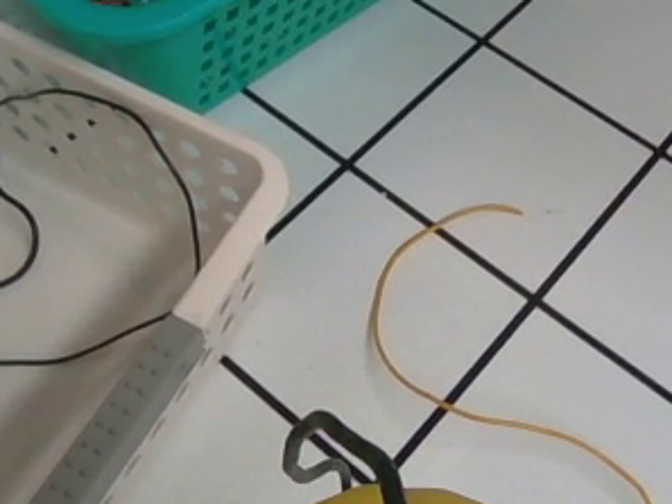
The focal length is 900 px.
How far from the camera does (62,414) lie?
0.331 m

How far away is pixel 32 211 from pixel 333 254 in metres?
0.124

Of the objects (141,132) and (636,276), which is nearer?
(141,132)

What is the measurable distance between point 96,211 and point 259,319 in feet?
0.272

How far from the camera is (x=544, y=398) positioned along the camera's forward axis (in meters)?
0.336

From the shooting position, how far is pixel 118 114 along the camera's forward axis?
31.3 cm

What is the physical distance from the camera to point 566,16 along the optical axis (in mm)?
438

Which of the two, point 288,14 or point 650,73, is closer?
point 288,14

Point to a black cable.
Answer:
(394, 500)

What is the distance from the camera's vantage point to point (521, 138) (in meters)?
0.398

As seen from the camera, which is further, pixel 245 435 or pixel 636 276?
pixel 636 276

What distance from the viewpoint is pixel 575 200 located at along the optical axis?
382 mm

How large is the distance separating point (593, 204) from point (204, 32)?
0.178m

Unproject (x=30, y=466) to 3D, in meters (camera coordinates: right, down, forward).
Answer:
(-0.106, 0.075, 0.321)

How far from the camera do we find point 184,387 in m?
0.314

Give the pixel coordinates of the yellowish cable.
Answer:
[376, 335]

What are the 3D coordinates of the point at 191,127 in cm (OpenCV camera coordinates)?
(-4.7, -4.1, 29.5)

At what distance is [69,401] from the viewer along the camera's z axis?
33.3 cm

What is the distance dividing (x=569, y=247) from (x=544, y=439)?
0.278ft

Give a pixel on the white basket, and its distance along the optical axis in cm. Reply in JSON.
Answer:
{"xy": [195, 170], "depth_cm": 31.5}
